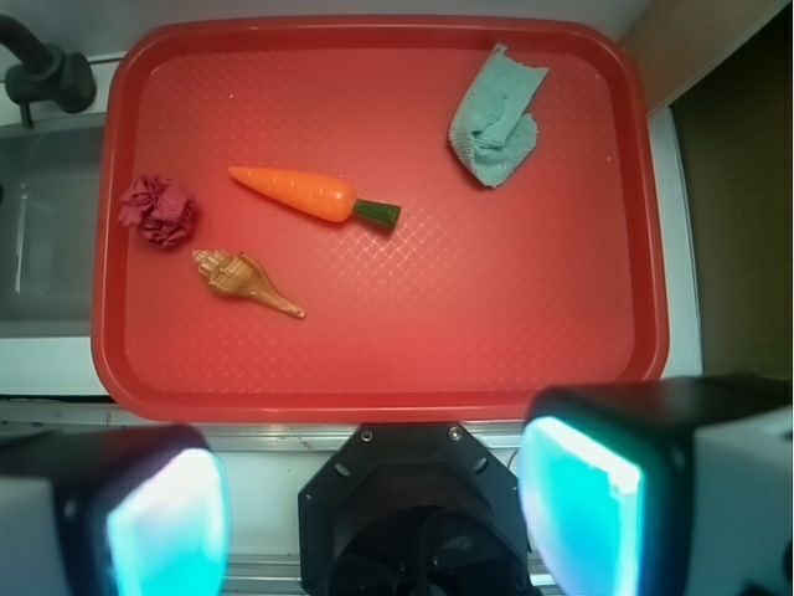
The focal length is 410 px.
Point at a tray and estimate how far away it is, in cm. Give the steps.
Position in the image: (496, 312)
Edges: (98, 219), (658, 219)
Size in pixels = 658 − 98 = 560 px
Real size ≈ 40.3 cm
Depth = focal length × real size ÷ size in pixels = 410 × 40.3 ÷ 560 = 29.5 cm
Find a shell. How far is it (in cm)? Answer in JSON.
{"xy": [242, 279], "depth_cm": 26.6}
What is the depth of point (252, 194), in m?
0.294
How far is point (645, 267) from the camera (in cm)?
28.9
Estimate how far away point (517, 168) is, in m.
0.300
